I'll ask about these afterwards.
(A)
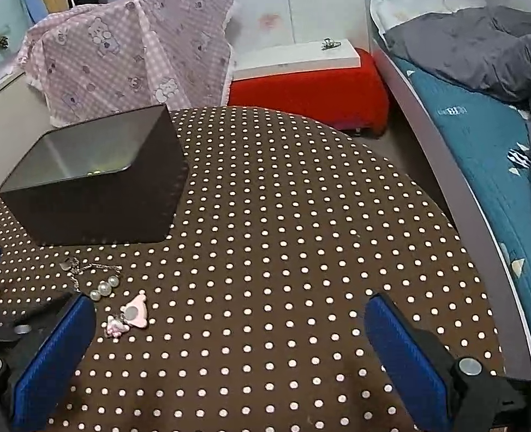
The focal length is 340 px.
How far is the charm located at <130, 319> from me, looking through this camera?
19.1 cm
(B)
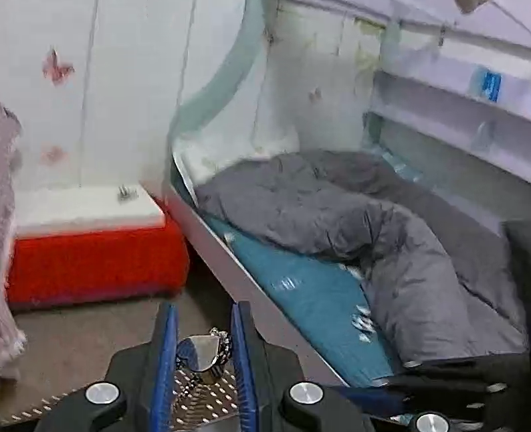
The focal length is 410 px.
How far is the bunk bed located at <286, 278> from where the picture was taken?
119.4 cm
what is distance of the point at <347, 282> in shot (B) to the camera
124.4 cm
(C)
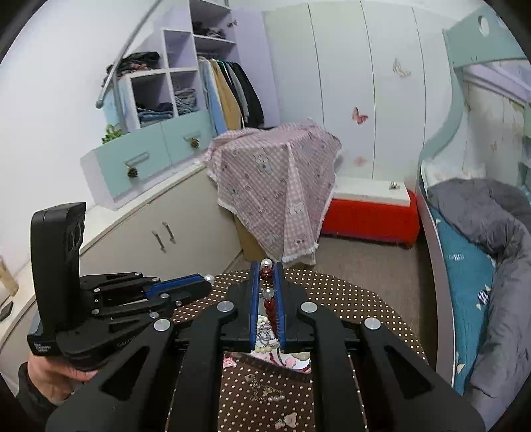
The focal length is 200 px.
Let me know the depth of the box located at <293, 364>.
24.2 cm
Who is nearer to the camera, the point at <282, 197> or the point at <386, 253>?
The point at <282, 197>
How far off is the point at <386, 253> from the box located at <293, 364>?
131.2 cm
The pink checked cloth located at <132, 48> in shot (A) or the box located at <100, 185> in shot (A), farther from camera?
The pink checked cloth
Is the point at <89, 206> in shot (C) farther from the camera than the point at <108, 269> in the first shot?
Yes
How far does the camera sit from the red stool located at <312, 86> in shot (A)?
131.3 cm
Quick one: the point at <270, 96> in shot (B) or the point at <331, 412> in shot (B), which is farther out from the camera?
The point at <270, 96> in shot (B)
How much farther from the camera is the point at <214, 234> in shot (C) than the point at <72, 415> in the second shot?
112.5 cm
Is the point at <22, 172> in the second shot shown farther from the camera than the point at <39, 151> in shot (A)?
Yes
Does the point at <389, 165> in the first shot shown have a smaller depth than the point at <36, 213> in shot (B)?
Yes
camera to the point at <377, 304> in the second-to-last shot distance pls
107.0 cm
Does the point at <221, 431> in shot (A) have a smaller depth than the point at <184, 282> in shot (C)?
Yes
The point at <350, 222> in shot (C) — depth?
134.0 cm
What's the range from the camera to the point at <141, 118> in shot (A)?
25.2 cm
